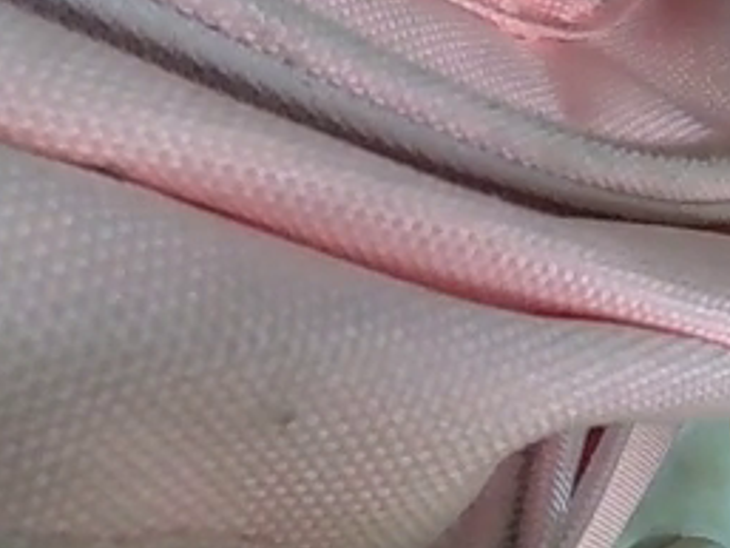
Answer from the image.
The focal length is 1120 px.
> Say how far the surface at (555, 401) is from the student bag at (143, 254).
Measured point to point, the surface at (555, 401) and the student bag at (143, 254) are 3 cm apart.
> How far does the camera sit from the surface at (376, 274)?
Along the camera's viewing axis, the surface at (376, 274) is 7 cm out.
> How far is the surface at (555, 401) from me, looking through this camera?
From the viewpoint of this photo, the surface at (555, 401) is 7 cm away.
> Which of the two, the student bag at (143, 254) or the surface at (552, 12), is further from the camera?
Ranking the student bag at (143, 254) and the surface at (552, 12) by depth, the farther comes out as the surface at (552, 12).
